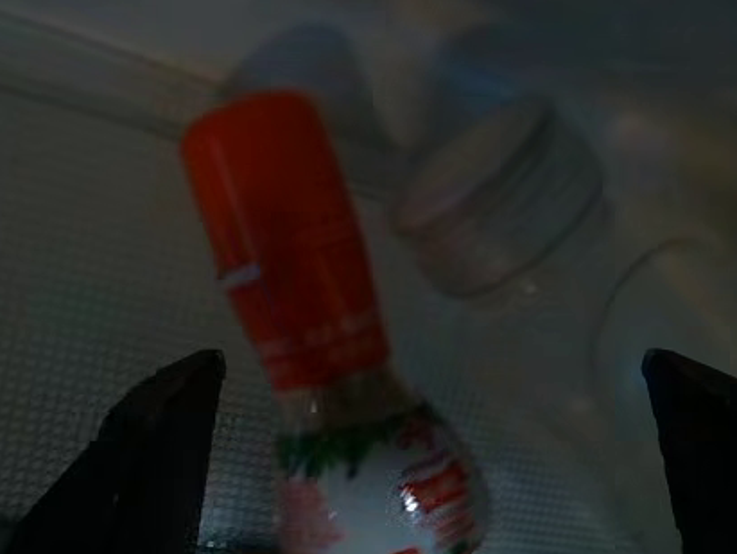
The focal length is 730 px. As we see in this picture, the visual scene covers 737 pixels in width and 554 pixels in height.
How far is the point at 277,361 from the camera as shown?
0.135m

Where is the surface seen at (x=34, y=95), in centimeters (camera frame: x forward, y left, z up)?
(15.7, 7.0, 3.8)

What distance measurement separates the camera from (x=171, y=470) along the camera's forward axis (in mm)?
85

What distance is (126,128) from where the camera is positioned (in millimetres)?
165

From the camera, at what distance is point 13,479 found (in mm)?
151

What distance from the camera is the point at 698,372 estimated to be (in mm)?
94

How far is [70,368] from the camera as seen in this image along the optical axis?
0.157m

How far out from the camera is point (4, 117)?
0.509 feet

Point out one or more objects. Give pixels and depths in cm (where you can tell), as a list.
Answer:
- clear plastic bottle (522, 208)
- small bottle (334, 352): 13.3 cm

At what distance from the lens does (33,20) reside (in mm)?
153

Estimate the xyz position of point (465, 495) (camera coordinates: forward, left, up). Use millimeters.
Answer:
(131, -18, -40)
